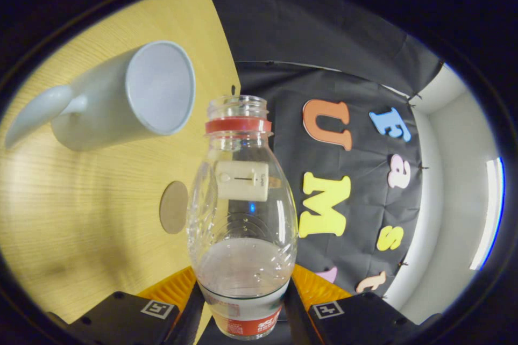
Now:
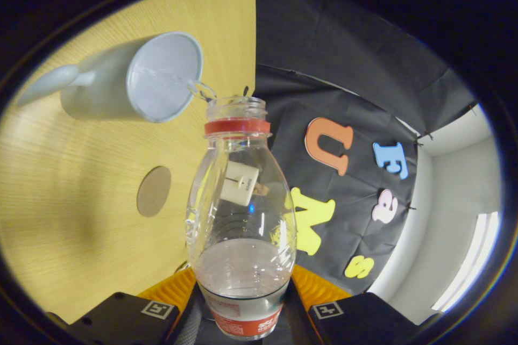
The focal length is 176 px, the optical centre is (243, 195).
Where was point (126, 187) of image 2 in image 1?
[148, 209]
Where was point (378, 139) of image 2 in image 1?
[372, 109]
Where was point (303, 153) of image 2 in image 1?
[306, 137]
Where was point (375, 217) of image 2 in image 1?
[392, 184]
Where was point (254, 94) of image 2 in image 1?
[242, 92]
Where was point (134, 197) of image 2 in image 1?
[156, 217]
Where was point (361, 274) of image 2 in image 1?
[393, 245]
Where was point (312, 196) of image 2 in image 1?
[325, 177]
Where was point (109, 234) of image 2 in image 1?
[143, 258]
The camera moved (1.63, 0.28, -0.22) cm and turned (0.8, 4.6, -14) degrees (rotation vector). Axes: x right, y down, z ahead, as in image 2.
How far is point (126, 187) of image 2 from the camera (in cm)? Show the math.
Same point in image 1: (148, 209)
Lens distortion: too large to triangulate
Depth ≈ 25.3 cm
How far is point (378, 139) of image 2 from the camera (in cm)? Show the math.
Same point in image 1: (372, 109)
Lens distortion: too large to triangulate
Depth ≈ 90.6 cm
